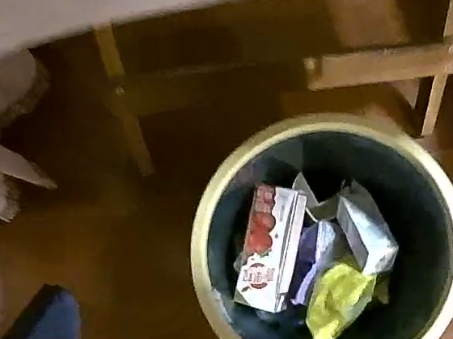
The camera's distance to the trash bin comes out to forty-five centimetres.
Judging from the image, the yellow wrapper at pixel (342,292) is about eight centimetres long.
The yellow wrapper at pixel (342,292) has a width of six centimetres.
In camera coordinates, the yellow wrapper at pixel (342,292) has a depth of fifty-one centimetres.
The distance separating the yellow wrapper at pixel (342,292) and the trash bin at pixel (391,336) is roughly eight centimetres.
